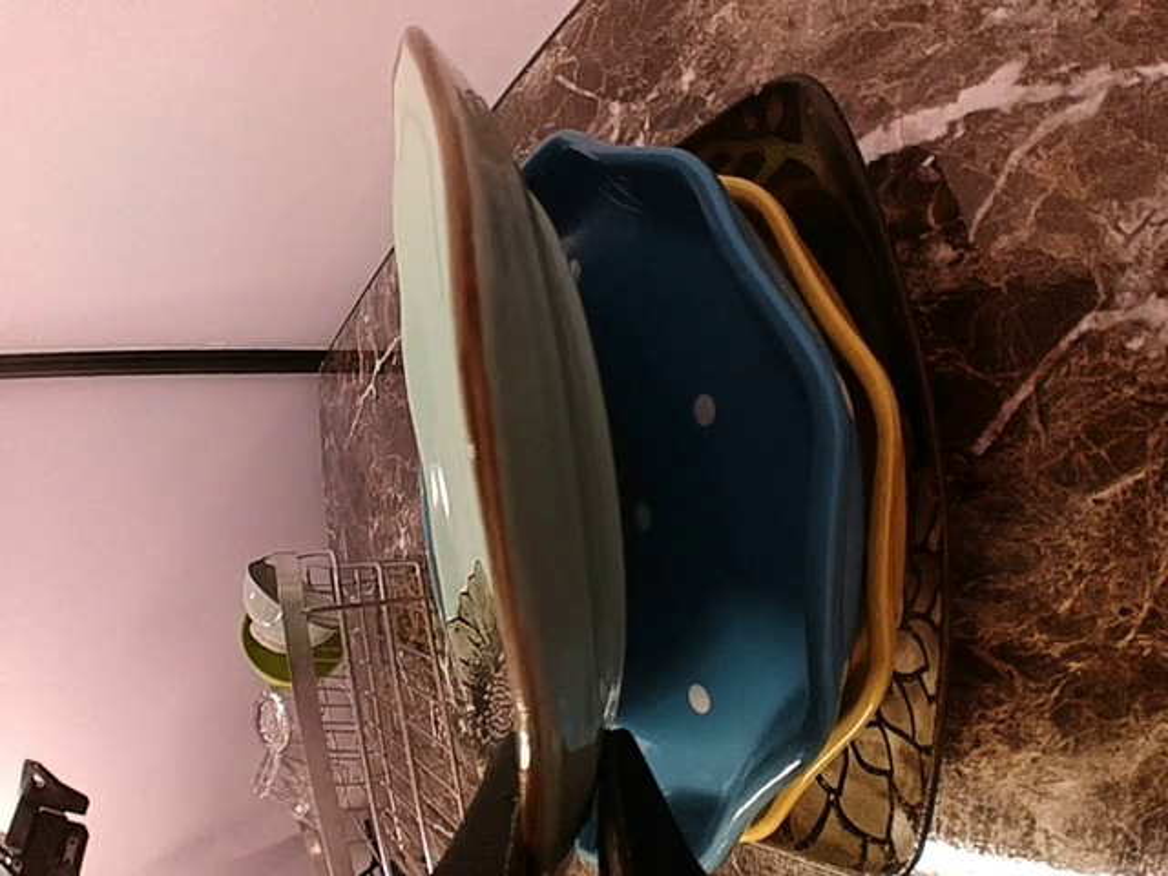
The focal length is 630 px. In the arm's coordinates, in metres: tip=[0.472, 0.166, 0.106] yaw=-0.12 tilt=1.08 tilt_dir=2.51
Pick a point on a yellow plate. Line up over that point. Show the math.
Yellow plate: pixel (869, 676)
Where the gripper would land: (733, 701)
Gap right in the picture ≈ 0.027 m
Gap up in the picture ≈ 0.010 m
Picture right, in the arm's axes = (cos(yaw), sin(yaw)) = (cos(-0.12), sin(-0.12)) = (0.993, -0.120)
Picture up, in the arm's axes = (-sin(yaw), cos(yaw)) = (0.120, 0.993)
Move = gap right × picture right + gap up × picture up = 0.027 × (0.993, -0.120) + 0.010 × (0.120, 0.993) = (0.028, 0.007) m
Goal = tip + move = (0.472, 0.166) + (0.028, 0.007) = (0.500, 0.173) m
Length of the move = √(0.028² + 0.007²) = 0.029 m
Already lined up (within 0.02 m)? 0.029 ≥ 0.02, so no
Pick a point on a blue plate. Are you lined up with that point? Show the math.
Blue plate: pixel (736, 448)
Where the gripper would land: (733, 701)
Gap right in the picture ≈ -0.001 m
Gap up in the picture ≈ 0.050 m
Picture right, in the arm's axes = (cos(yaw), sin(yaw)) = (cos(-0.12), sin(-0.12)) = (0.993, -0.120)
Picture up, in the arm's axes = (-sin(yaw), cos(yaw)) = (0.120, 0.993)
Move = gap right × picture right + gap up × picture up = -0.001 × (0.993, -0.120) + 0.050 × (0.120, 0.993) = (0.005, 0.050) m
Goal = tip + move = (0.472, 0.166) + (0.005, 0.050) = (0.477, 0.216) m
Length of the move = √(0.005² + 0.050²) = 0.050 m
Lined up (within 0.02 m)? 0.050 ≥ 0.02, so no
